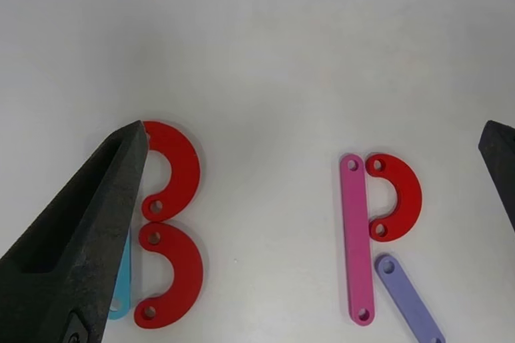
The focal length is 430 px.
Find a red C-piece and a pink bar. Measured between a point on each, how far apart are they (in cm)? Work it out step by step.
Red C-piece: at (390, 226), depth ≈ 33.8 cm
Pink bar: at (351, 168), depth ≈ 34.0 cm
Gap in the image plane ≈ 5.5 cm
Depth gap = 34.0 - 33.8 = 0.2 cm
Total distance = sqrt(gap in the image plane^2 + depth gap^2) = sqrt(5.5^2 + 0.2^2) = 5.5 cm
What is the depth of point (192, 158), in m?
0.317
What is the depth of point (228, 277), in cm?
31.5
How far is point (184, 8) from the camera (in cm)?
33.4
